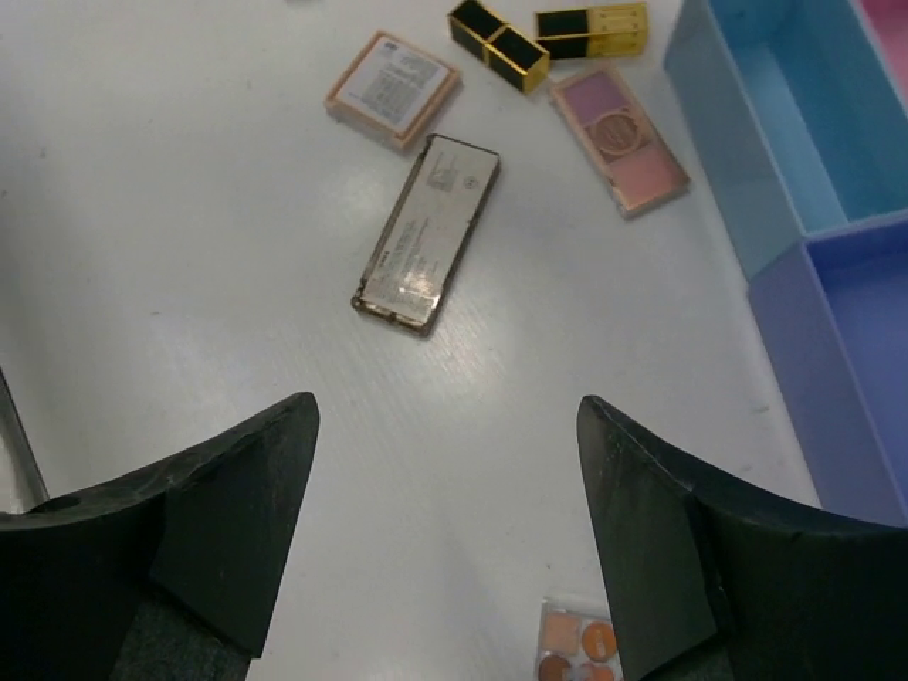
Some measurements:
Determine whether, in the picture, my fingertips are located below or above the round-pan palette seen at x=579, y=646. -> Above
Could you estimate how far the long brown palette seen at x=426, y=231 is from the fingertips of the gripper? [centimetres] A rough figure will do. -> 22 cm
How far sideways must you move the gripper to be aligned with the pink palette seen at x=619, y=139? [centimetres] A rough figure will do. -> Right: 10 cm
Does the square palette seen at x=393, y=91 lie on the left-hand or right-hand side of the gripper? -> Left
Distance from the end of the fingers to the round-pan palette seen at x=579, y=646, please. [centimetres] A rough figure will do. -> 22 cm
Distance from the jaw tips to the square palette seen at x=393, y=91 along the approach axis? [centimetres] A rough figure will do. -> 29 cm
